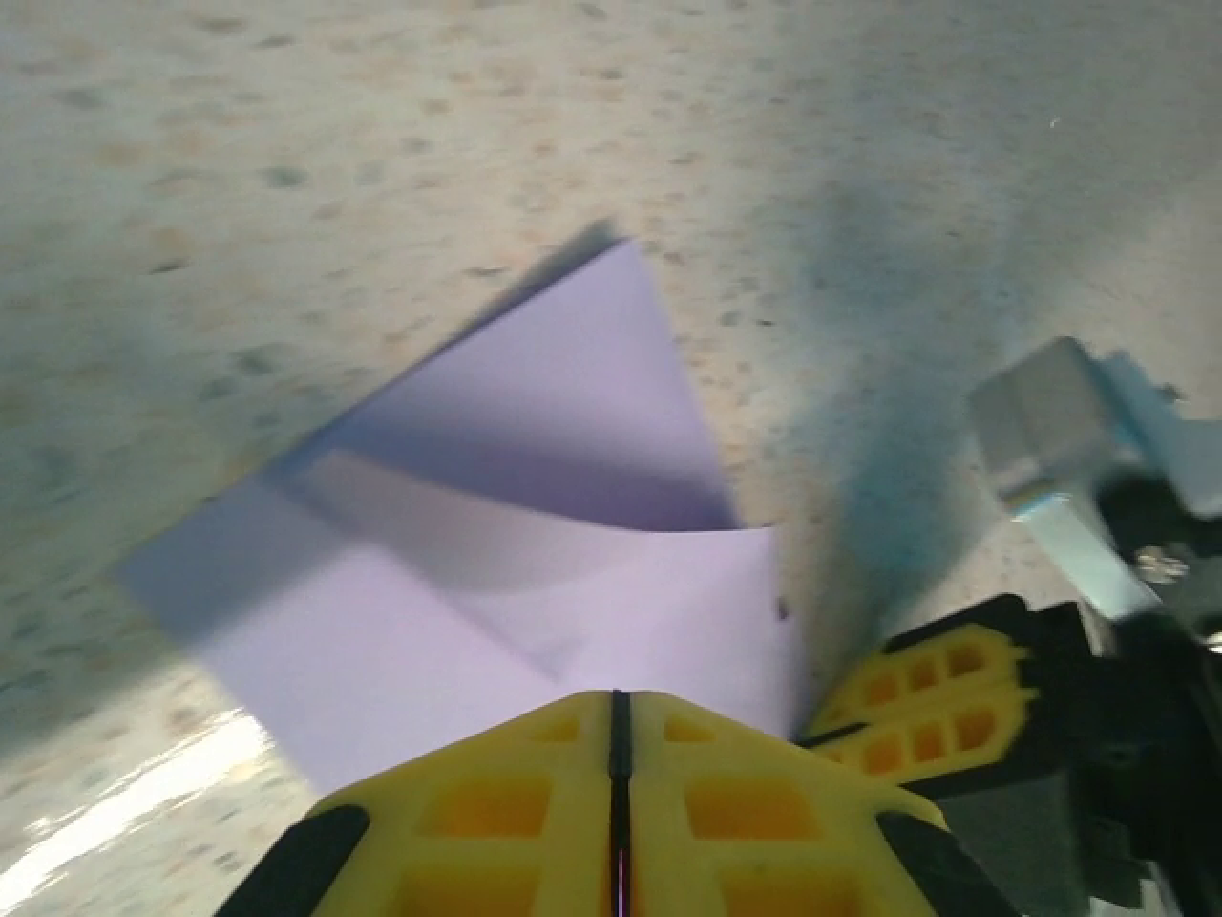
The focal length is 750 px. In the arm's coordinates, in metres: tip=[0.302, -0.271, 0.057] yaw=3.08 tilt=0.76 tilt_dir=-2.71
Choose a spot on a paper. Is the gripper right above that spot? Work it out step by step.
Paper: pixel (506, 535)
Spot straight below the gripper: (448, 625)
Offset right in the picture ≈ 0.012 m
Offset up in the picture ≈ 0.014 m
Picture right, in the arm's axes = (cos(yaw), sin(yaw)) = (cos(3.08), sin(3.08)) = (-0.998, 0.062)
Picture up, in the arm's axes = (-sin(yaw), cos(yaw)) = (-0.062, -0.998)
Move = offset right * picture right + offset up * picture up = 0.012 * (-0.998, 0.062) + 0.014 * (-0.062, -0.998) = (-0.013, -0.013) m
New position = tip + move = (0.302, -0.271) + (-0.013, -0.013) = (0.289, -0.284) m
Distance to move = sqrt((-0.013)^2 + (-0.013)^2) = 0.018 m
Lined up (within 0.02 m)? 0.018 < 0.02, so yes
